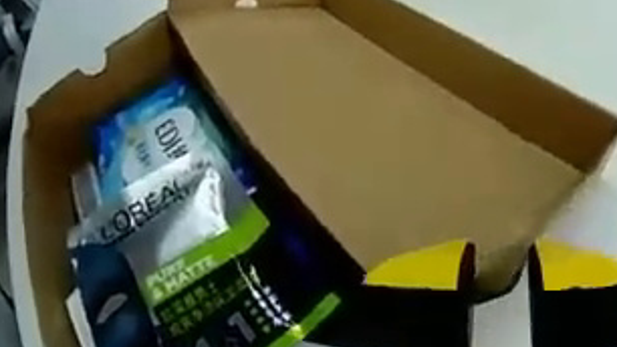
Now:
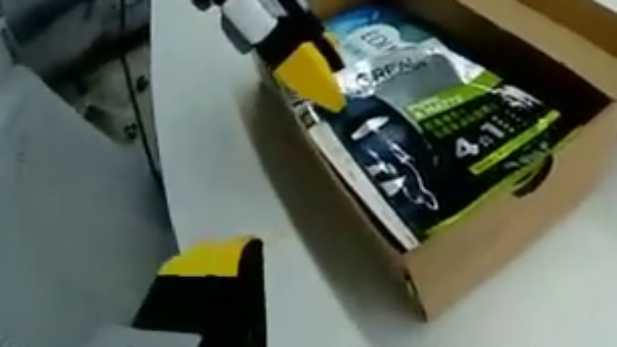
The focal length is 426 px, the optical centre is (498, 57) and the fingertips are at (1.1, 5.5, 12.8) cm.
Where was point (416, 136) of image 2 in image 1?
[149, 332]
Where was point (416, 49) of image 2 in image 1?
[188, 161]
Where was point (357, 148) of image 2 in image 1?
[100, 338]
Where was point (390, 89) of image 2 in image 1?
[138, 242]
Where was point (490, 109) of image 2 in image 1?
[245, 287]
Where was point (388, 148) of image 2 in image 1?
out of view
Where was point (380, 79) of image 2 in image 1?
[135, 221]
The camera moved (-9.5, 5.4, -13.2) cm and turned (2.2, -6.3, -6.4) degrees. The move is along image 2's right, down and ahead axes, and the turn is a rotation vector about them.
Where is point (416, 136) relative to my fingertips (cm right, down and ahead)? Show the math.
In image 1: (149, 332)
Lens distortion: too large to triangulate
Estimated depth ≈ 24.6 cm
Right of the camera ≈ -4.9 cm
Down from the camera ≈ 4.7 cm
Offset = (right, down, depth) - fingertips = (-4.9, 4.7, 24.6) - (1.1, 5.5, 12.8) = (-6.0, -0.8, 11.8) cm
If I closed now, would that point be between the fingertips? no
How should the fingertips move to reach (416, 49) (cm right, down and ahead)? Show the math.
In image 1: (188, 161)
Lens distortion: too large to triangulate
Estimated depth ≈ 34.1 cm
Right of the camera = (x - centre x) × depth / focal length = (416 - 498) × 34.1 / 426 = -6.6 cm
Down from the camera = (y - centre y) × depth / focal length = (49 - 57) × 34.1 / 426 = -0.6 cm
Offset = (right, down, depth) - fingertips = (-6.6, -0.6, 34.1) - (1.1, 5.5, 12.8) = (-7.7, -6.1, 21.3) cm
If I closed now, would that point be between the fingertips? no
